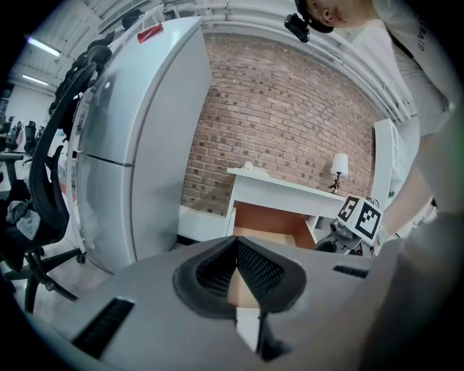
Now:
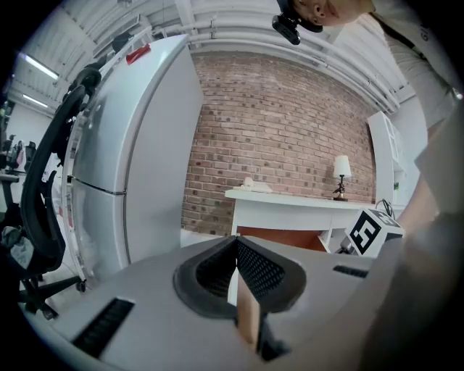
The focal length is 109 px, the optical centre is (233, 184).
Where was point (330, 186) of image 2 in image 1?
[326, 181]
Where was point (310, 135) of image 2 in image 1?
[314, 128]
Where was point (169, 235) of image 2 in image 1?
[169, 210]
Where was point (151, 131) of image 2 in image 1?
[161, 109]
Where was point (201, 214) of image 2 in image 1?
[200, 193]
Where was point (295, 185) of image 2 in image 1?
[292, 175]
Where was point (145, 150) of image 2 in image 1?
[154, 126]
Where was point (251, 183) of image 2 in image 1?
[250, 167]
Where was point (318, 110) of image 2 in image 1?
[326, 106]
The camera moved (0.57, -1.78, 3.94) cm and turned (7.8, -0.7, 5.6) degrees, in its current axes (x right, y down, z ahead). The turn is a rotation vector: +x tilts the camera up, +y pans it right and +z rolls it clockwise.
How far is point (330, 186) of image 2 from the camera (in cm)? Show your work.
Same point in image 1: (326, 181)
Lens distortion: too large to triangulate
Depth by eye ~ 81.6 cm
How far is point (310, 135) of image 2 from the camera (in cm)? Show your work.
Same point in image 1: (314, 128)
Lens distortion: too large to triangulate
Depth by eye ~ 83.4 cm
